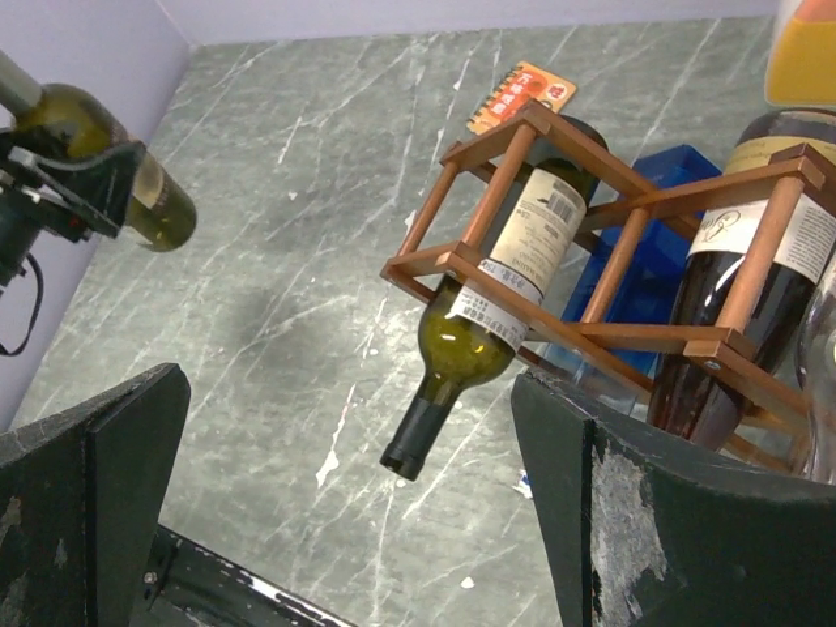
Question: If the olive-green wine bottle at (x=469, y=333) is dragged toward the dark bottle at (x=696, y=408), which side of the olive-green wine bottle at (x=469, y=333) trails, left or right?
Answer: Left

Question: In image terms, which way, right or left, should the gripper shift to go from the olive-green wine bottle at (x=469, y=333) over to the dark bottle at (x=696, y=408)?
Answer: Right

